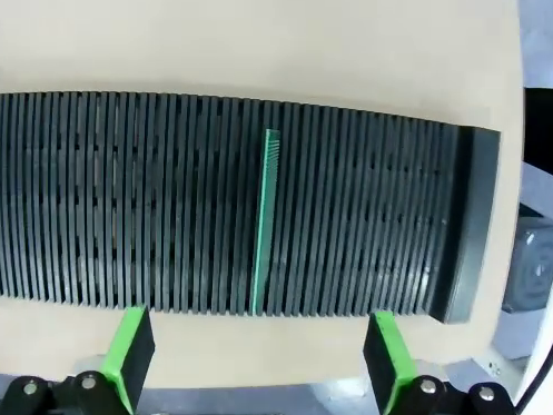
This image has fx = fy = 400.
Figure out whether point (502, 200) or point (416, 132) is nearer the camera. point (416, 132)
How far is point (502, 200) away from point (95, 40)? 42.1 centimetres
What distance is point (227, 278) from the camera at? 32.4 centimetres
